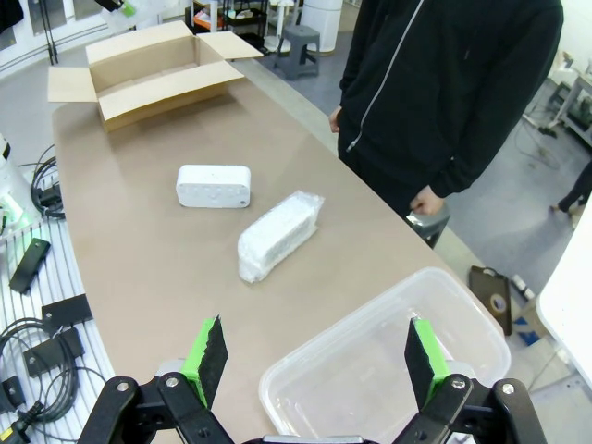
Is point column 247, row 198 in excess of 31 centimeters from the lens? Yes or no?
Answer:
Yes
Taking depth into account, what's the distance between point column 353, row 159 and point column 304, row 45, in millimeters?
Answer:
2138
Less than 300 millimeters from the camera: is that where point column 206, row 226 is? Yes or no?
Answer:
No
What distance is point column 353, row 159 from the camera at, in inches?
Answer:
34.8
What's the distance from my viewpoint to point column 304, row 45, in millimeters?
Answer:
2538
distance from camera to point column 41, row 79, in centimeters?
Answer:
247.2
